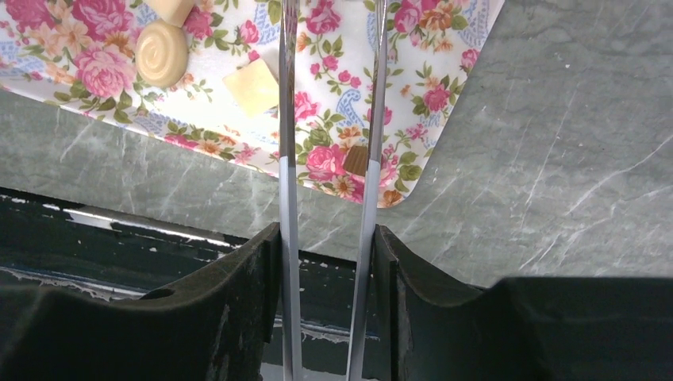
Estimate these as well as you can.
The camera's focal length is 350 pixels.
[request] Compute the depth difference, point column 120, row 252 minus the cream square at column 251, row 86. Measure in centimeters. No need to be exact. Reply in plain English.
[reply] The extra depth of point column 120, row 252 over the cream square at column 251, row 86 is 6 centimeters.
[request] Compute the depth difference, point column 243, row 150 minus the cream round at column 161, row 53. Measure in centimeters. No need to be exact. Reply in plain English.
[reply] The extra depth of point column 243, row 150 over the cream round at column 161, row 53 is 3 centimeters.
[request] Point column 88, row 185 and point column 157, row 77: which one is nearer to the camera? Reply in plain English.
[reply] In this photo, of point column 88, row 185 and point column 157, row 77, the one closer to the camera is point column 157, row 77.
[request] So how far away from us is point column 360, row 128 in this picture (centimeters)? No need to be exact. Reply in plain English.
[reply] Point column 360, row 128 appears at a camera distance of 23 centimeters.
